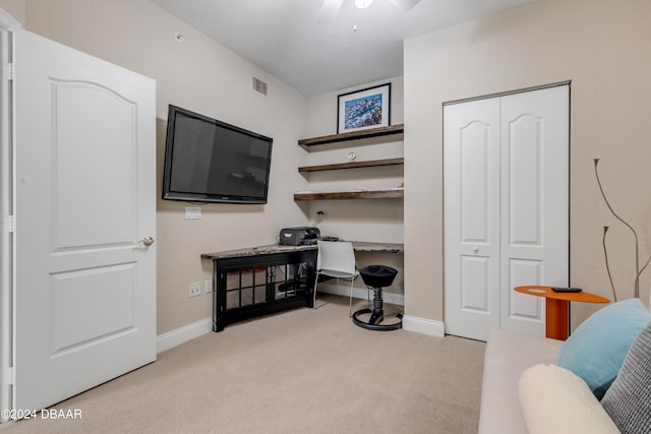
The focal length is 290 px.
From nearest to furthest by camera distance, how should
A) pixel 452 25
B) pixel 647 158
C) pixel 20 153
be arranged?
pixel 20 153, pixel 647 158, pixel 452 25

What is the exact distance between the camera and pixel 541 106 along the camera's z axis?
7.67 feet

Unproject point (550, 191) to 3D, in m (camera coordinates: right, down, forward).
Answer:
(1.78, -0.20, 2.31)

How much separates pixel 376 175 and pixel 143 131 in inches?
102

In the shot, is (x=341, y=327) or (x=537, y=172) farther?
(x=341, y=327)

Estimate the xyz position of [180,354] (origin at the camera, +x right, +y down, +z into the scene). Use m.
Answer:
(-1.15, 1.09, 2.33)

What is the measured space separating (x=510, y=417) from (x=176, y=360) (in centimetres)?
219

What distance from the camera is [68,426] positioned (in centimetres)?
152

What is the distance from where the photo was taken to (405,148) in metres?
2.87

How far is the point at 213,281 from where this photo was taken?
2.83 m

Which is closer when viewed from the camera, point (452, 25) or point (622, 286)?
point (622, 286)

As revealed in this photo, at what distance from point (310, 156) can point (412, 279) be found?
92.2 inches

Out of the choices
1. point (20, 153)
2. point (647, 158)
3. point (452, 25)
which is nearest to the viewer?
point (20, 153)

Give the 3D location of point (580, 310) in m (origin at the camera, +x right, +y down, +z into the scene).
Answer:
(1.92, 0.71, 2.21)

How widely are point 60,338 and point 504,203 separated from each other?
3.26m

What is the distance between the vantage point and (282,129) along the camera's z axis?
12.4ft

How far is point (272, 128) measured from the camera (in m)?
3.59

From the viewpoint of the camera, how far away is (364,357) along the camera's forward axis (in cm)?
228

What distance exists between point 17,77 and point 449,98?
9.79 feet

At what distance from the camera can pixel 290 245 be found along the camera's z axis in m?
3.46

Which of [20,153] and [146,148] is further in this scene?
[146,148]

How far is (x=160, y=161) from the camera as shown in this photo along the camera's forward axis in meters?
2.41

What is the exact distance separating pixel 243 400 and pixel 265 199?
2.11 meters
